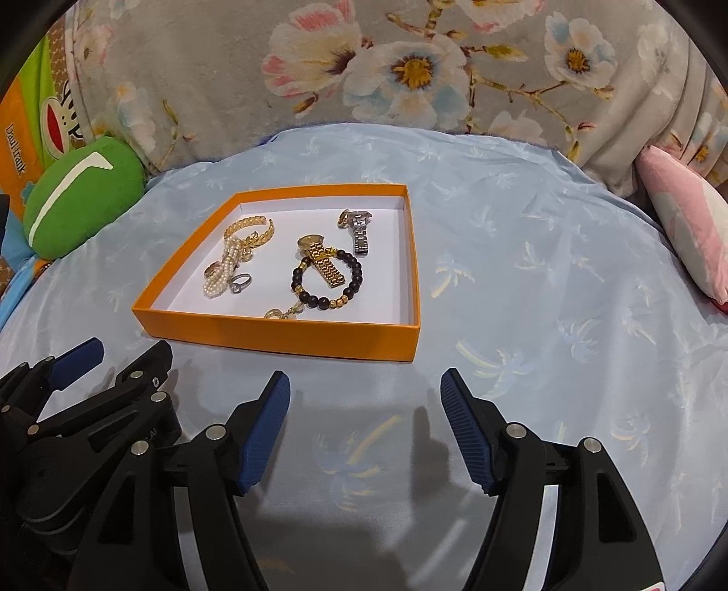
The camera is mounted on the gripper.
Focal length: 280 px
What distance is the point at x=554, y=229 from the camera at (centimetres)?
26.2 centimetres
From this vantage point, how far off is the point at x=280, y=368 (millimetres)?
162 millimetres
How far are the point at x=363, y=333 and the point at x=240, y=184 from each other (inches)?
14.2 inches
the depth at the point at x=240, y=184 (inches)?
14.8 inches
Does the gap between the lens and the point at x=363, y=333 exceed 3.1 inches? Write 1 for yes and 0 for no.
1
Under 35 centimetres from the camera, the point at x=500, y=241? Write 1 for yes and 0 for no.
1
